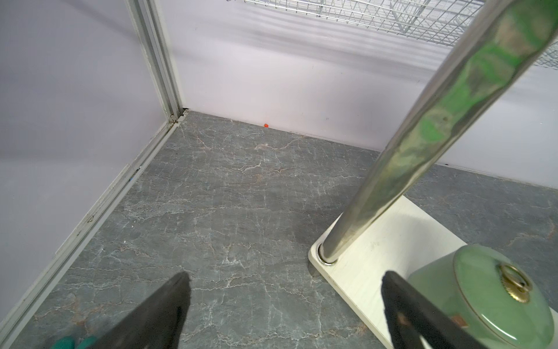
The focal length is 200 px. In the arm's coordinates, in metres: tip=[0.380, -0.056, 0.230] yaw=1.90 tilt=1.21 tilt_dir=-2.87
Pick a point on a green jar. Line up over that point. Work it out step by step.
Green jar: at (471, 282)
Where the gripper would land: (257, 332)
Gap right in the image ~ 0.184 m
Gap up in the image ~ 0.022 m
Image right, in the arm's axes = (cos(yaw), sin(yaw)) = (cos(1.90), sin(1.90)) = (-0.323, 0.946)
Image up, in the arm's axes = (-sin(yaw), cos(yaw)) = (-0.946, -0.323)
Move = gap right * image right + gap up * image up = 0.184 * (-0.323, 0.946) + 0.022 * (-0.946, -0.323) = (-0.080, 0.167) m
Target = tip + move = (0.380, -0.056) + (-0.080, 0.167) = (0.300, 0.111) m
Length of the move = sqrt((-0.080)**2 + 0.167**2) = 0.185 m
Lined up to begin with (within 0.02 m)? 0.185 >= 0.02, so no
